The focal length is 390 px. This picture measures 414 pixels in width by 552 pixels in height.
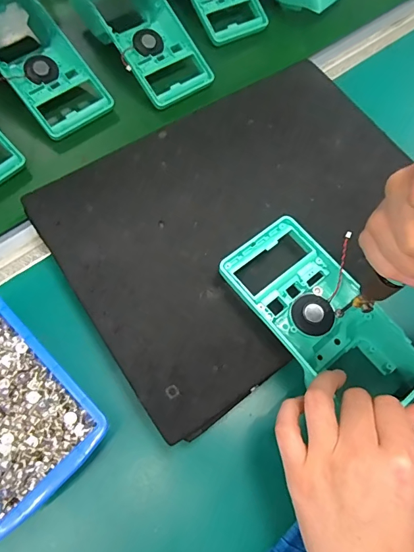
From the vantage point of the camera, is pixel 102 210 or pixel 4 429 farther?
pixel 102 210

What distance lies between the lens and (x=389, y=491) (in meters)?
0.215

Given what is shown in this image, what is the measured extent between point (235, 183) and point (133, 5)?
0.997ft

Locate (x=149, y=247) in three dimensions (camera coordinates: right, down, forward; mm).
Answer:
(-49, -25, 334)

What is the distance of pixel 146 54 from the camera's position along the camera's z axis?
446 millimetres

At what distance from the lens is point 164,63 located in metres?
0.444

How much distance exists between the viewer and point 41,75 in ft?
1.376

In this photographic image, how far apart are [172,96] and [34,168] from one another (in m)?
0.168

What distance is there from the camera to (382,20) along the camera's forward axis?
0.527 meters

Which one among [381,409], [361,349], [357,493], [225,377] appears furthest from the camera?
[361,349]

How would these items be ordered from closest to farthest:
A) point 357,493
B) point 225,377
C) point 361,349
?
point 357,493 < point 225,377 < point 361,349

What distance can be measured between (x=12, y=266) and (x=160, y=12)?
1.108 feet

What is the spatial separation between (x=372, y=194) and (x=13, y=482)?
1.231 feet

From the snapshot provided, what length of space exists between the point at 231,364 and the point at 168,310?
66 mm

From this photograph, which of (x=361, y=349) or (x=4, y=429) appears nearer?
(x=4, y=429)

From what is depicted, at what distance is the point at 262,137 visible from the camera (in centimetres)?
39.5

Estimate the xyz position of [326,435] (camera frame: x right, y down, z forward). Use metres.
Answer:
(0.074, 0.099, 0.237)

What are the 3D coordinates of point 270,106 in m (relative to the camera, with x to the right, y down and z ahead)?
(0.065, -0.175, 0.408)

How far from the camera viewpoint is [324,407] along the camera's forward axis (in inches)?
9.52

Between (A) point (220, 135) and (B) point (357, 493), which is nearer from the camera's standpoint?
(B) point (357, 493)

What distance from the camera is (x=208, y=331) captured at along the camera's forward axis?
1.016ft

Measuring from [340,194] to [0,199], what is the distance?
1.081 ft

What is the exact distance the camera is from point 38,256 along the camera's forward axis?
355 mm
